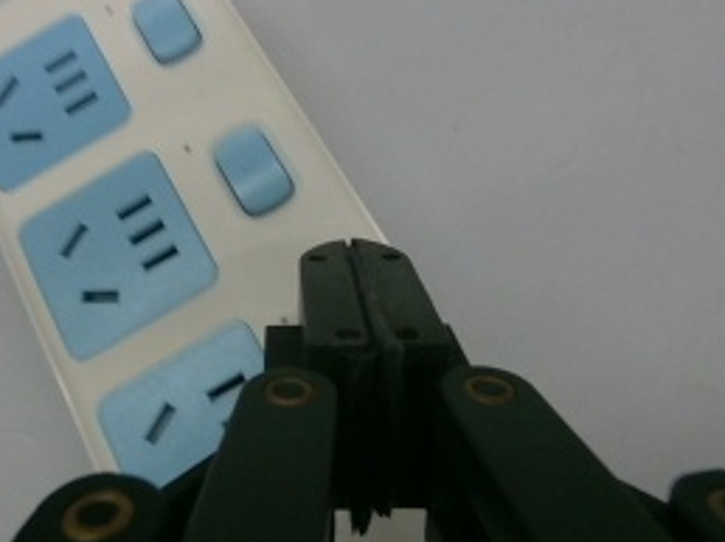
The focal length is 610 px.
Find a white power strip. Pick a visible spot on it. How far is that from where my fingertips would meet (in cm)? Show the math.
Where the fingertips would meet: at (352, 290), depth ≈ 11.4 cm
White power strip: at (127, 178), depth ≈ 12.9 cm
Ahead = object depth - fingertip depth = 12.9 - 11.4 = 1.5 cm
Right of the fingertips ≈ -4.6 cm
Down from the fingertips ≈ -2.3 cm
Straight-line distance = sqrt(ahead^2 + right^2 + down^2) = sqrt(1.5^2 + (-4.6)^2 + (-2.3)^2) = 5.4 cm
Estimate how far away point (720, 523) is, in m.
0.053
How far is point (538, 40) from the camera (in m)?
0.158
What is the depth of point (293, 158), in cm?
12.5
